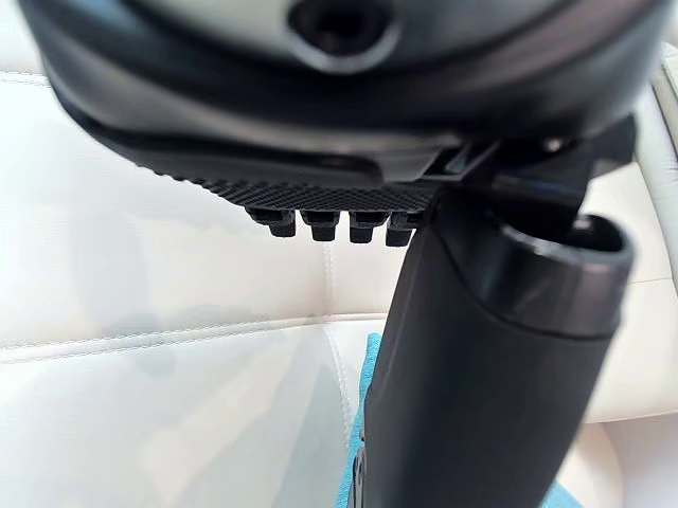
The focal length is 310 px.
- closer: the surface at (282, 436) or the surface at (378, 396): surface at (378, 396)
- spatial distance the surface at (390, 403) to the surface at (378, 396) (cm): 0.6
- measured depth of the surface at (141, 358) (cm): 19.1
